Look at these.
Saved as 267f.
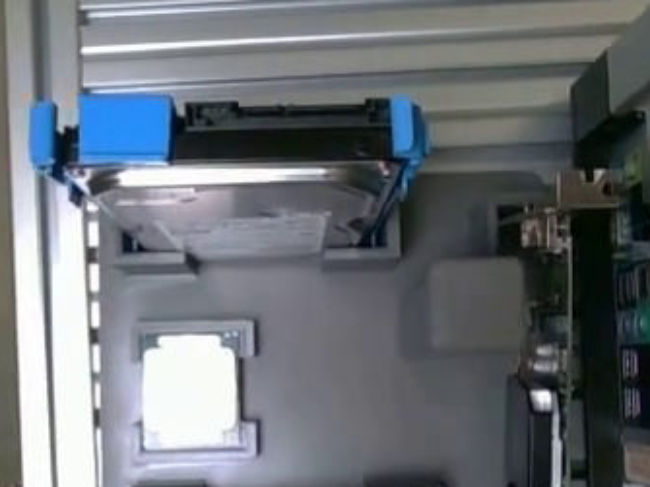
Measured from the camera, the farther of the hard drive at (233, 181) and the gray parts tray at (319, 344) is the gray parts tray.
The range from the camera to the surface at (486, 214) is 37.4 cm.
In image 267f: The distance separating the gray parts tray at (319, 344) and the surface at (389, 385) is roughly 3.8 cm.
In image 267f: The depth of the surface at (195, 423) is 34.2 cm.
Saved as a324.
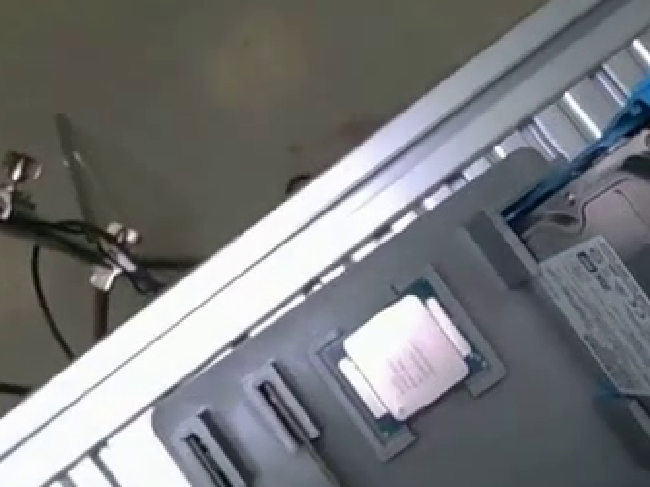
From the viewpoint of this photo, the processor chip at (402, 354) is 31.4 cm away.
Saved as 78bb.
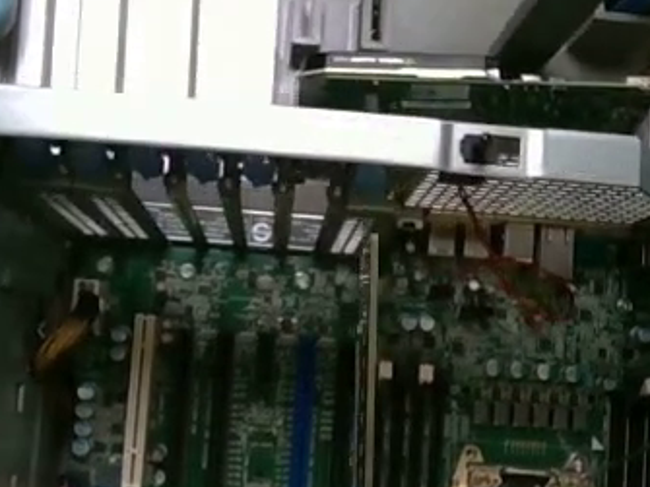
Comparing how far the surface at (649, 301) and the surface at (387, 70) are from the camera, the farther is the surface at (649, 301).
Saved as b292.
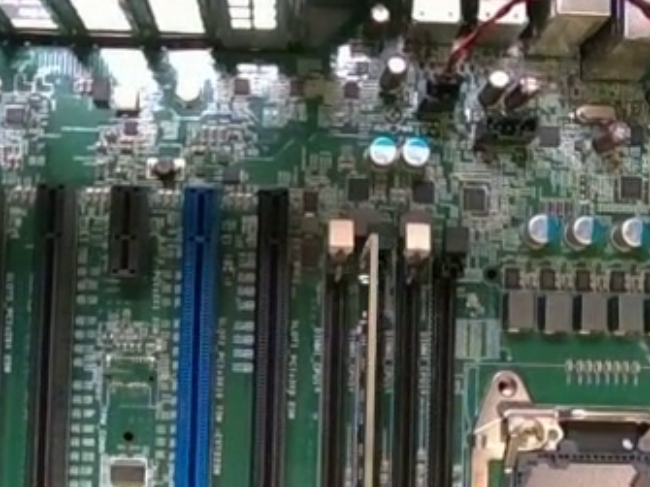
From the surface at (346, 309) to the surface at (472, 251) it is 4.1 cm.
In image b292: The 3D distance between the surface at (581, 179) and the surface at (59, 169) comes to 15.1 cm.
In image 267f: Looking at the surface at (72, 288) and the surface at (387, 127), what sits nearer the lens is the surface at (387, 127).
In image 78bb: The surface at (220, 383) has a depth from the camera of 38.1 cm.
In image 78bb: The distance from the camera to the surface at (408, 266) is 40.2 cm.
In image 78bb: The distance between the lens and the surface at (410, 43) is 43.3 cm.
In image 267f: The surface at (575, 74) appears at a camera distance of 39.3 cm.
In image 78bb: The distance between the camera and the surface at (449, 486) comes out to 38.2 cm.
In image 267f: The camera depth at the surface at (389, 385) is 36.0 cm.
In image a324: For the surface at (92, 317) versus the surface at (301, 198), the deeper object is the surface at (92, 317).
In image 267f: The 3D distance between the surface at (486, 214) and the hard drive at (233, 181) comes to 18.1 cm.
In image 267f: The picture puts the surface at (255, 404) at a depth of 35.6 cm.
